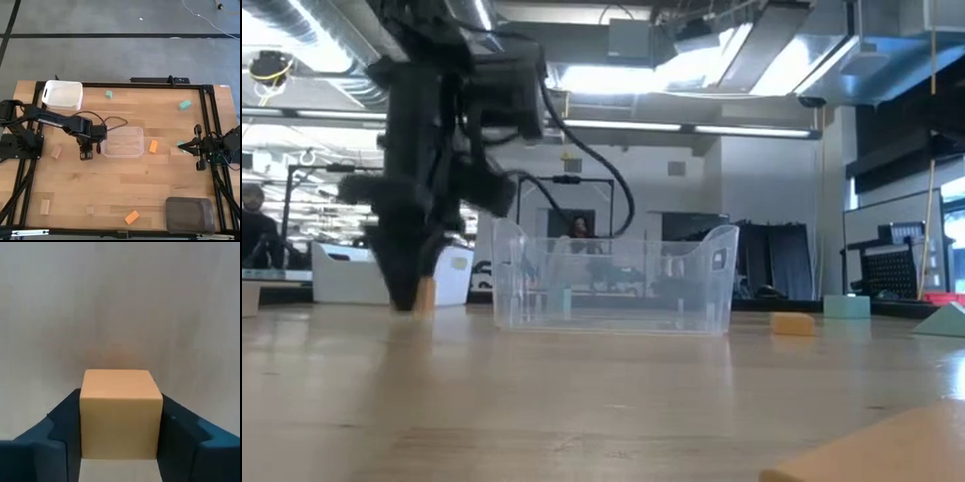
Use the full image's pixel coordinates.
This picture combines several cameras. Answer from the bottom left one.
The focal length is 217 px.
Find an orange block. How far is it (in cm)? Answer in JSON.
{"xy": [119, 413], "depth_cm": 8.4}
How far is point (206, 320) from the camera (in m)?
0.114
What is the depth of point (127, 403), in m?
0.083
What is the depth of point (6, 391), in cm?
12.7
